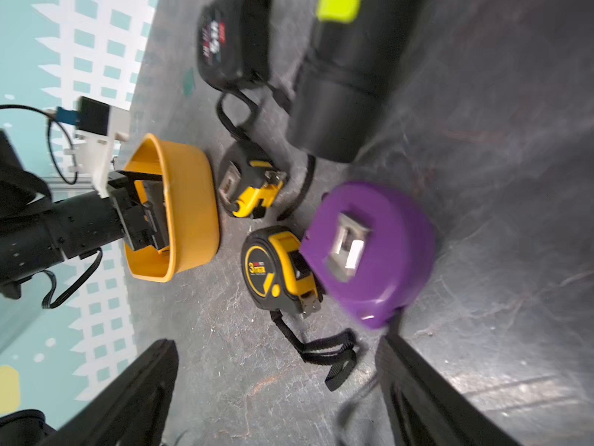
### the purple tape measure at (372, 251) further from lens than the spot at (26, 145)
No

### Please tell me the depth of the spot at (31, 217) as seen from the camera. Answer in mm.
Roughly 210 millimetres.

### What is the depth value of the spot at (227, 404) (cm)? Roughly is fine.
Looks like 33 centimetres.

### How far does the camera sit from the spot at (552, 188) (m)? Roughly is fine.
The depth is 0.11 metres.

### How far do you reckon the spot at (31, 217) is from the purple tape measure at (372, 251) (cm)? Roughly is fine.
Roughly 30 centimetres.

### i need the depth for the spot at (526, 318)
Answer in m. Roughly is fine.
It's 0.12 metres away.

